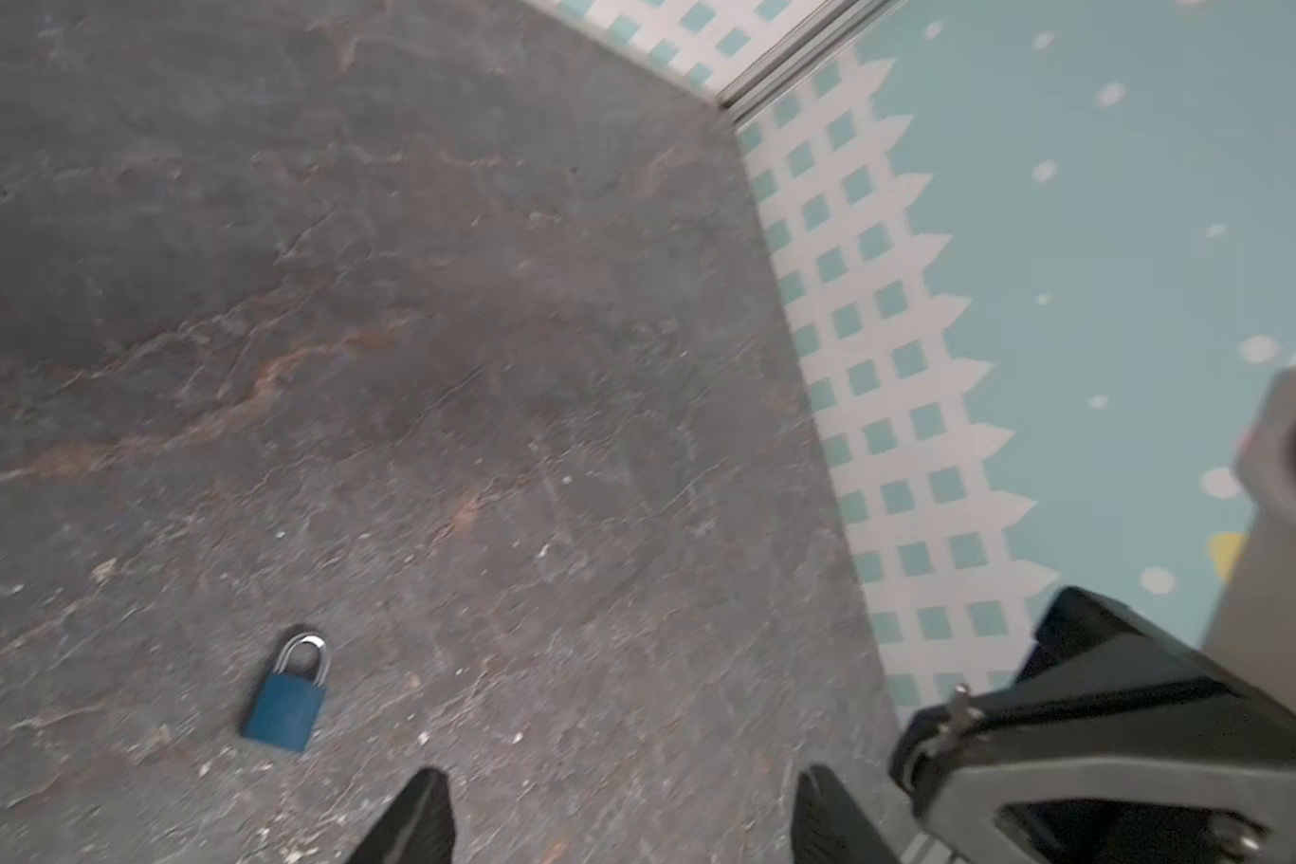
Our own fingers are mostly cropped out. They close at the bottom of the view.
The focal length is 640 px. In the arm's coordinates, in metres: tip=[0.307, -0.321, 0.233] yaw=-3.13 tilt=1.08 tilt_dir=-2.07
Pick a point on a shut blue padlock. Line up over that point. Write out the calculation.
Shut blue padlock: pixel (287, 703)
Going straight down, the gripper lands at: (215, 772)
Error right in the picture ≈ 0.018 m
Error up in the picture ≈ 0.023 m
Picture right, in the arm's axes = (cos(yaw), sin(yaw)) = (cos(-3.13), sin(-3.13)) = (-1.000, -0.012)
Picture up, in the arm's axes = (-sin(yaw), cos(yaw)) = (0.012, -1.000)
Move = error right * picture right + error up * picture up = 0.018 * (-1.000, -0.012) + 0.023 * (0.012, -1.000) = (-0.018, -0.023) m
Goal = tip + move = (0.307, -0.321) + (-0.018, -0.023) = (0.289, -0.344) m
Length of the move = sqrt((-0.018)^2 + (-0.023)^2) = 0.029 m
Lined up to begin with (within 0.02 m)? 0.029 >= 0.02, so no
